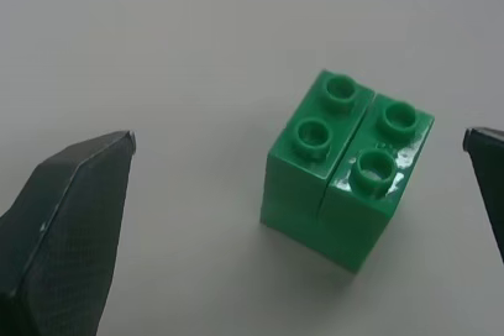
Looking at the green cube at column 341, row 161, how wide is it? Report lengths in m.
0.032
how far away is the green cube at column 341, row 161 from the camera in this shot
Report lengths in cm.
11.9
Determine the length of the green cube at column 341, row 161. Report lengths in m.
0.045
